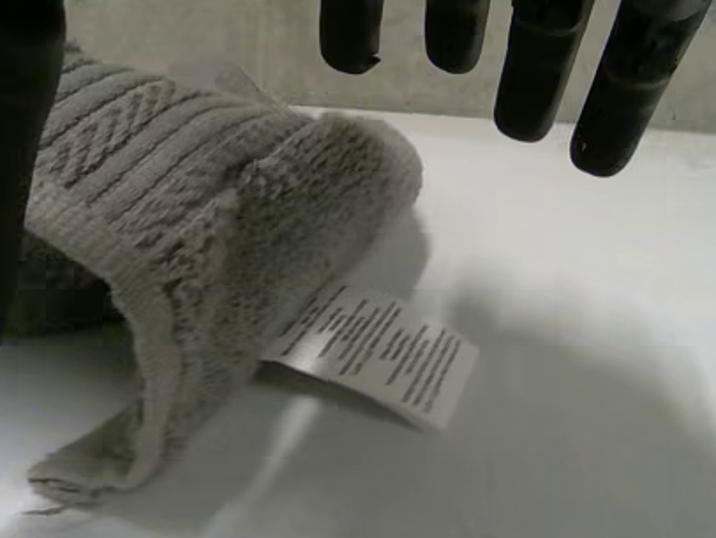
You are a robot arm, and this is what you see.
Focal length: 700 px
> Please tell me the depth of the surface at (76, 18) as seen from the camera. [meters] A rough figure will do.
~0.76 m
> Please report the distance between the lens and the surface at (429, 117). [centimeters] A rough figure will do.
~68 cm
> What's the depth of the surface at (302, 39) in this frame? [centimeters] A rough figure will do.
~70 cm
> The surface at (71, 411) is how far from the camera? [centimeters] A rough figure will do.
~34 cm
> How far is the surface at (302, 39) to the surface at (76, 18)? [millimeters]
~262 mm
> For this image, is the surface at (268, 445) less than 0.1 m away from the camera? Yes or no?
no
